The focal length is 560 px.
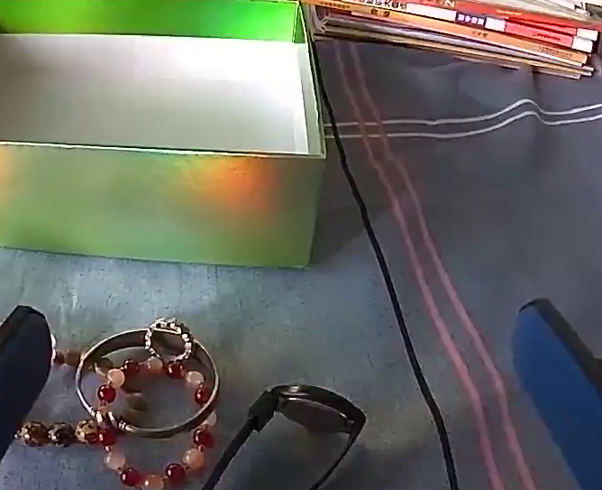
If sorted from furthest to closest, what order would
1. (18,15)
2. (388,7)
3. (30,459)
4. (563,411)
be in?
(388,7), (18,15), (30,459), (563,411)

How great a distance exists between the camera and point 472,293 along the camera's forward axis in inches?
11.61

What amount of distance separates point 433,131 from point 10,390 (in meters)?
0.367

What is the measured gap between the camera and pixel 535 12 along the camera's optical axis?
451mm

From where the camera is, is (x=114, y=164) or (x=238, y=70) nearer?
(x=114, y=164)

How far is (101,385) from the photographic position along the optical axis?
0.221 m

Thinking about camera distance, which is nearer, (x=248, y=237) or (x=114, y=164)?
(x=114, y=164)

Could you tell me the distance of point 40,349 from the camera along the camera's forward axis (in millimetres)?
100

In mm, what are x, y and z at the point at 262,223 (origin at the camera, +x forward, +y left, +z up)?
(271, 19, 10)

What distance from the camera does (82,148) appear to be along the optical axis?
234 mm

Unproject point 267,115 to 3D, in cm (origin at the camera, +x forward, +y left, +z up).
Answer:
(39.9, 2.5, 9.5)

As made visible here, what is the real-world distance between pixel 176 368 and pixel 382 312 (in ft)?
0.351

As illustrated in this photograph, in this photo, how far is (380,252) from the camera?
31.0cm

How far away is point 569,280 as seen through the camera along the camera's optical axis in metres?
0.307

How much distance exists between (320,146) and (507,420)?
0.513ft

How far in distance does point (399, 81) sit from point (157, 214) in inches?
10.20

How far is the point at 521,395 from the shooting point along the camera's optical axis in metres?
0.249

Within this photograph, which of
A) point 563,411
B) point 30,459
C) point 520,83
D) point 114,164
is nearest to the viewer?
point 563,411

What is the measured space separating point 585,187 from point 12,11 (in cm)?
46.7

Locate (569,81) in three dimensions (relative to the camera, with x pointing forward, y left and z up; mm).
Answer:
(494, -272, 154)

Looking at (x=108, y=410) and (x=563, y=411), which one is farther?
(x=108, y=410)

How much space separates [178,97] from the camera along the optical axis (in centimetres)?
40.3

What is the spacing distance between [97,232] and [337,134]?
191 millimetres
